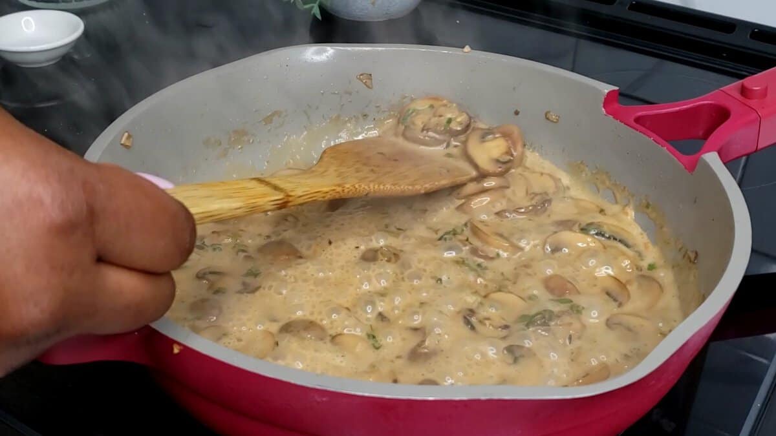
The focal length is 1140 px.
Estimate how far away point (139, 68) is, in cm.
62.8
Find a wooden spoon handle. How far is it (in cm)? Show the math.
Location: (232, 199)
Endpoints: (170, 194), (297, 194)
Size in pixels = 297 - 170 = 127 px
Physical size ≈ 5.1 cm
Distance = focal length × physical size / size in pixels = 1140 × 5.1 / 127 = 45.8 cm
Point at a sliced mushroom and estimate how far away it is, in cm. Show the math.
Location: (433, 122)
Endpoints: (398, 123), (471, 121)
Size in pixels = √((471 - 398)² + (123 - 121)²) = 73 px
Physical size ≈ 3.9 cm
Distance = focal length × physical size / size in pixels = 1140 × 3.9 / 73 = 60.9 cm
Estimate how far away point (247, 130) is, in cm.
60.2
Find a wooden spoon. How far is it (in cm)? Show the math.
Location: (333, 178)
Endpoints: (174, 197), (465, 160)
Size in pixels = √((465 - 174)² + (197 - 160)²) = 293 px
Physical size ≈ 14.0 cm
Distance = focal length × physical size / size in pixels = 1140 × 14.0 / 293 = 54.5 cm
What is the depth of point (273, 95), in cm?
59.8
